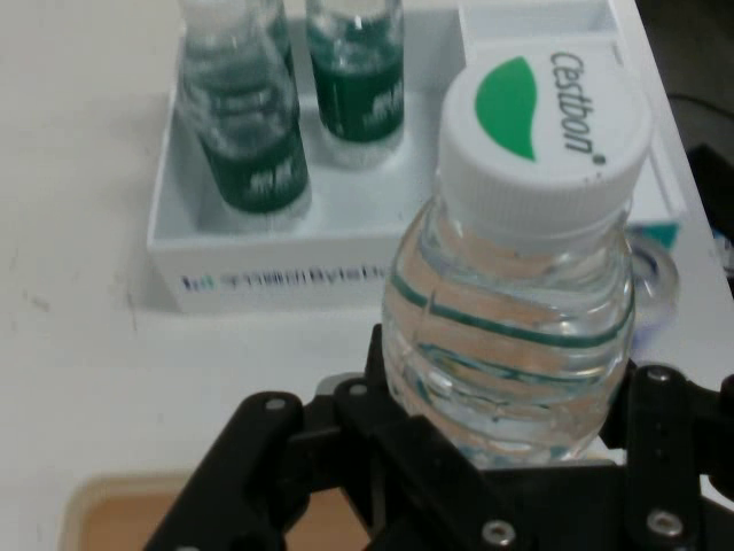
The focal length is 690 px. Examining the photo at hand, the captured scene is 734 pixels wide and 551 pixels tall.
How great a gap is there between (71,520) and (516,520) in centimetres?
34.3

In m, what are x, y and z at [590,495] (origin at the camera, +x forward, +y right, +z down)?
(0.110, 0.035, 0.035)

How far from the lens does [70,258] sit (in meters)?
0.481

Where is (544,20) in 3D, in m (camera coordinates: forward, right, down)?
(0.495, 0.125, -0.180)

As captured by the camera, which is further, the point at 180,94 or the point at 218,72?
the point at 180,94

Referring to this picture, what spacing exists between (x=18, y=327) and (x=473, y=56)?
1.124 feet

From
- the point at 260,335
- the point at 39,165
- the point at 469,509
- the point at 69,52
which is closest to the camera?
the point at 469,509

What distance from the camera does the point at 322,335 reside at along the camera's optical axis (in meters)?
0.437

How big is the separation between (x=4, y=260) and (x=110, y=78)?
18.5 cm

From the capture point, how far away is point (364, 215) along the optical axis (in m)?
0.483

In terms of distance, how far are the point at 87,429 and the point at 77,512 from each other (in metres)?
0.053

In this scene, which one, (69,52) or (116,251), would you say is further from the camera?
(69,52)

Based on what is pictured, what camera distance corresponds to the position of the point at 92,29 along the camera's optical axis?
62.0cm

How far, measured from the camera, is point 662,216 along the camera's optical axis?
0.382 metres

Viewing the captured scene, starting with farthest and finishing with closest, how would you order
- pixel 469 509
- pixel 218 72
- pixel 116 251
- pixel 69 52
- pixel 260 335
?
pixel 69 52 → pixel 116 251 → pixel 260 335 → pixel 218 72 → pixel 469 509

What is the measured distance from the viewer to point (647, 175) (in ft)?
1.320

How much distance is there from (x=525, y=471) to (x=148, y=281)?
1.283 ft

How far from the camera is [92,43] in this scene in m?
0.609

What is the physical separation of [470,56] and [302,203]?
14.5cm

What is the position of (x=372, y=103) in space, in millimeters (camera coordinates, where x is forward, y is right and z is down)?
(445, 3, -109)

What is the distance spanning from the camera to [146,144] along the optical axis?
53.8 centimetres

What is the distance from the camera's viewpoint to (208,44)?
341 mm

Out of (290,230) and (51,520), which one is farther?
(290,230)
